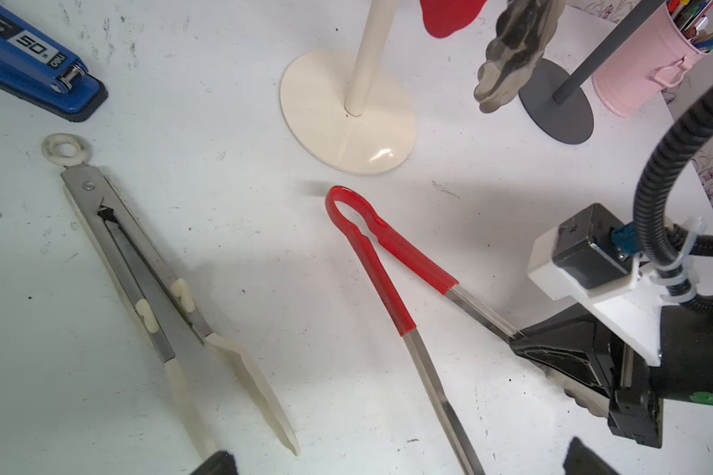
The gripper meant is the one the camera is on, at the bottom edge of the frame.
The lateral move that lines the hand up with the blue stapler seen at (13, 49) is 25 cm left.
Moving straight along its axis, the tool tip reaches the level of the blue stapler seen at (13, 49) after 19 cm.
